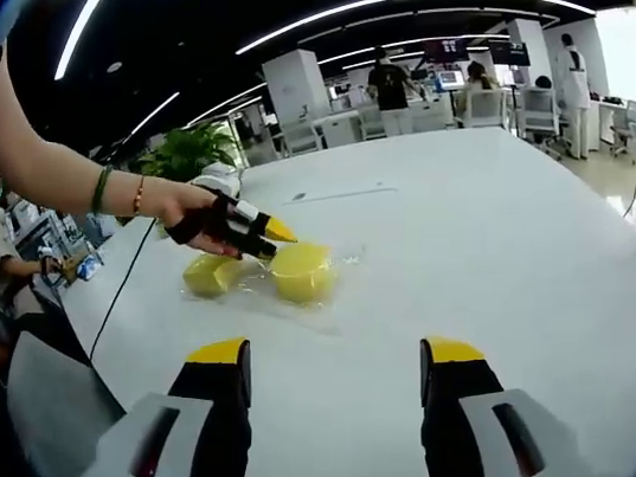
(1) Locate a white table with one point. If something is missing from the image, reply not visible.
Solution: 522,250
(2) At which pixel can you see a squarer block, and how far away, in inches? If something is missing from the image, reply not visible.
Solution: 214,275, 13.9 inches
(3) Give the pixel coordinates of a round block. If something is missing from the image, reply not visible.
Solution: 300,272
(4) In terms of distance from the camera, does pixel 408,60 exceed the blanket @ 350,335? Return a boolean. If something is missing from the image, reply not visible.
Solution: not visible
